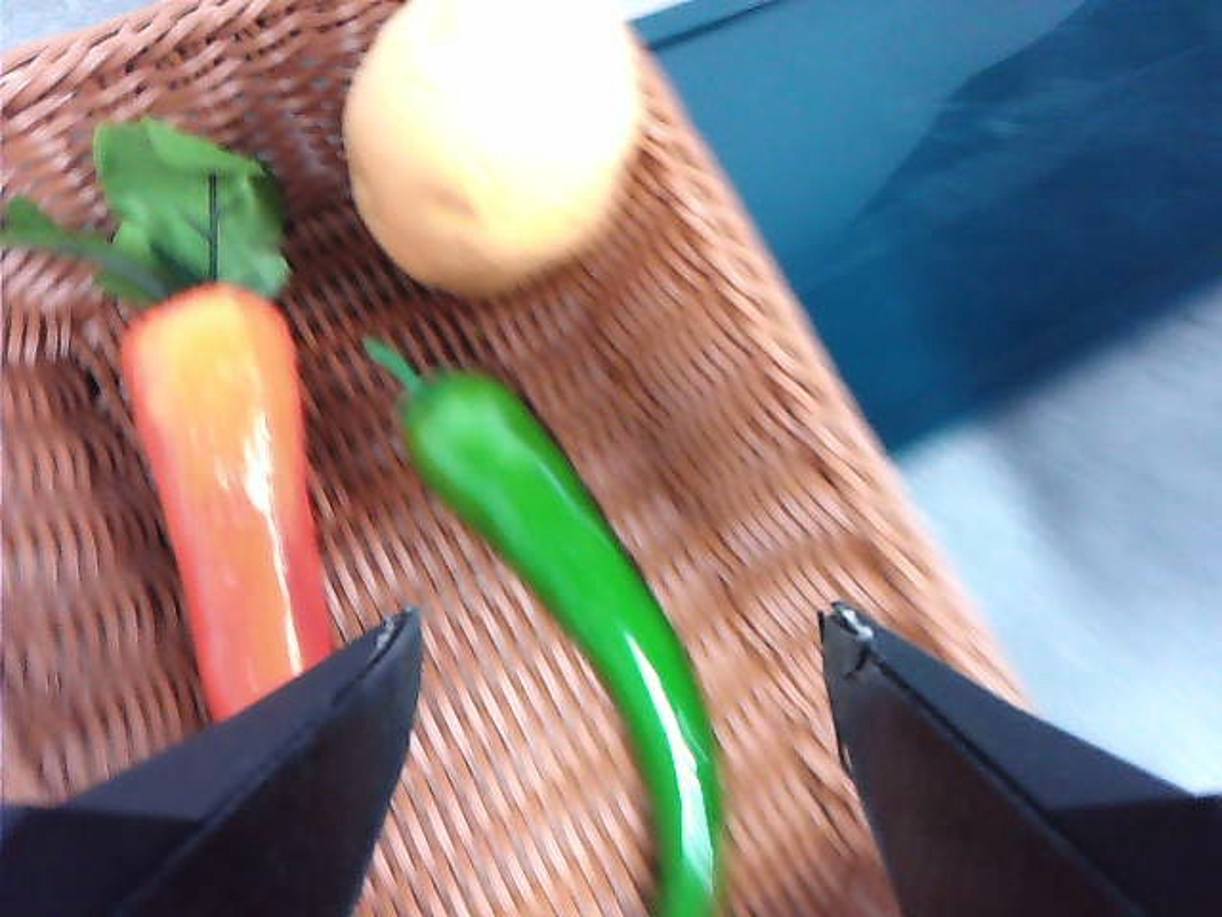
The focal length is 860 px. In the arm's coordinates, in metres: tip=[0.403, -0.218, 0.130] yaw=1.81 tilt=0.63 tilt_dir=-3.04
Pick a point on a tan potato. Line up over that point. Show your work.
Tan potato: pixel (493, 136)
Where the gripper would land: (594, 658)
Error right in the picture: about -0.025 m
Error up in the picture: about 0.110 m
Picture right, in the arm's axes = (cos(yaw), sin(yaw)) = (cos(1.81), sin(1.81)) = (-0.237, 0.972)
Picture up, in the arm's axes = (-sin(yaw), cos(yaw)) = (-0.972, -0.237)
Move = error right * picture right + error up * picture up = -0.025 * (-0.237, 0.972) + 0.110 * (-0.972, -0.237) = (-0.101, -0.050) m
New position = tip + move = (0.403, -0.218) + (-0.101, -0.050) = (0.302, -0.268) m
Distance to move = sqrt((-0.101)^2 + (-0.050)^2) = 0.113 m
Lined up before moving (within 0.02 m)? 0.113 >= 0.02, so no
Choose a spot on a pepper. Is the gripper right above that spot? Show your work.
Pepper: pixel (575, 556)
Where the gripper would land: (594, 658)
Error right in the picture: about -0.004 m
Error up in the picture: about 0.025 m
Picture right, in the arm's axes = (cos(yaw), sin(yaw)) = (cos(1.81), sin(1.81)) = (-0.237, 0.972)
Picture up, in the arm's axes = (-sin(yaw), cos(yaw)) = (-0.972, -0.237)
Move = error right * picture right + error up * picture up = -0.004 * (-0.237, 0.972) + 0.025 * (-0.972, -0.237) = (-0.023, -0.010) m
New position = tip + move = (0.403, -0.218) + (-0.023, -0.010) = (0.380, -0.228) m
Distance to move = sqrt((-0.023)^2 + (-0.010)^2) = 0.025 m
Lined up (within 0.02 m)? 0.025 >= 0.02, so no
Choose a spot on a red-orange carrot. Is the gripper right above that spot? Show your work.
Red-orange carrot: pixel (222, 490)
Where the gripper would land: (594, 658)
Error right in the picture: about -0.086 m
Error up in the picture: about 0.039 m
Picture right, in the arm's axes = (cos(yaw), sin(yaw)) = (cos(1.81), sin(1.81)) = (-0.237, 0.972)
Picture up, in the arm's axes = (-sin(yaw), cos(yaw)) = (-0.972, -0.237)
Move = error right * picture right + error up * picture up = -0.086 * (-0.237, 0.972) + 0.039 * (-0.972, -0.237) = (-0.018, -0.093) m
New position = tip + move = (0.403, -0.218) + (-0.018, -0.093) = (0.385, -0.311) m
Distance to move = sqrt((-0.018)^2 + (-0.093)^2) = 0.095 m
Lined up (within 0.02 m)? 0.095 >= 0.02, so no
